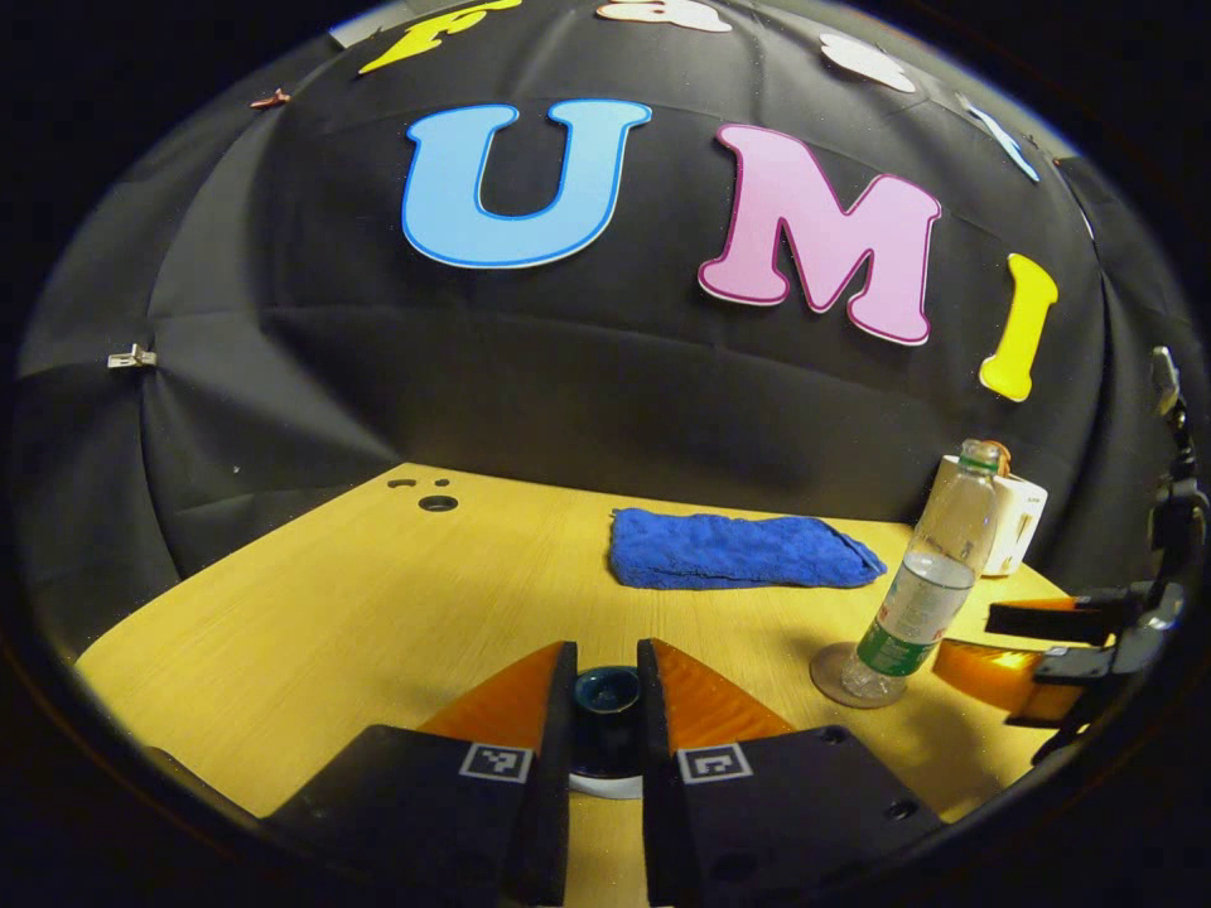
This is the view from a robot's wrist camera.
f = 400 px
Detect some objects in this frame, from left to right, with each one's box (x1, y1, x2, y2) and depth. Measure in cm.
1. blue letter U: [402, 100, 651, 269], 40.5 cm
2. blue cloth: [609, 508, 887, 589], 40.2 cm
3. pink letter M: [699, 125, 941, 346], 35.4 cm

